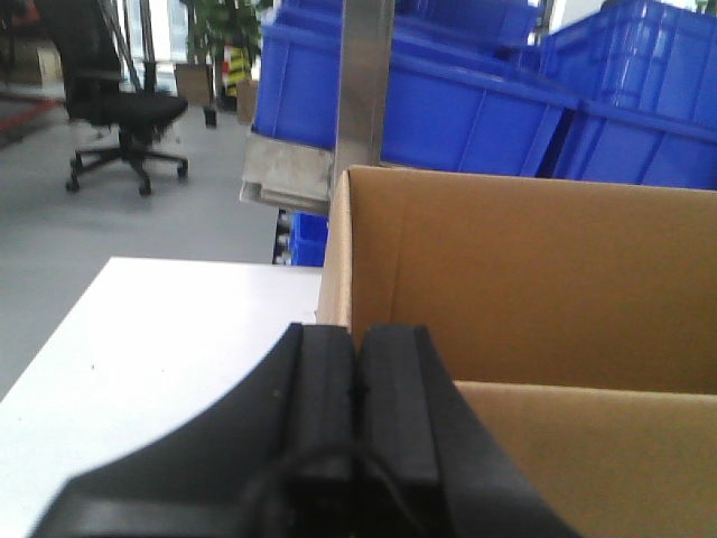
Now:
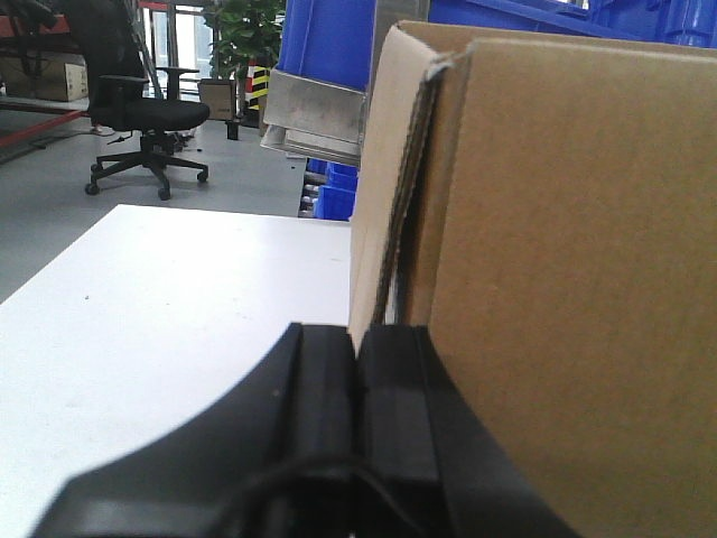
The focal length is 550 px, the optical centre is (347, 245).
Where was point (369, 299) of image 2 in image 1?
hidden
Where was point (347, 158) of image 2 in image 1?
[317, 207]
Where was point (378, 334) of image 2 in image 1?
on the gripper
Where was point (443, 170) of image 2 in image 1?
hidden
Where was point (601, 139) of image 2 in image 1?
hidden
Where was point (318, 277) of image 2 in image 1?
hidden
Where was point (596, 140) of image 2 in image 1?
hidden
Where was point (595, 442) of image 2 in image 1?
out of view
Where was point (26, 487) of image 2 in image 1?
out of view
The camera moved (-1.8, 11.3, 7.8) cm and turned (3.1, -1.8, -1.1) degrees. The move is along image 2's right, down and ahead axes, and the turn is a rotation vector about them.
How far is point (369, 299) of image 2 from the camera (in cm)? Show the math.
Same point in image 1: hidden, so can't triangulate
Estimated depth ~ 14.7 cm
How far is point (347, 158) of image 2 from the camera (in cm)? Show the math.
Same point in image 1: (317, 207)
Lens distortion: small
Corrected for the turn = (317, 207) rotated by (-3.1, 1.8, 1.1) degrees = (335, 236)
Parallax in y = 236 - 158 = 78 px
Pixels from centre = 236 - 245 = -9 px
Depth = (focal length * move down - pixels from centre * move ahead) / parallax = (550 * 11.3 - (-9) * 7.8) / 78 = (6215 - (-70.2)) / 78 = 6285.2 / 78 = 80.6 cm
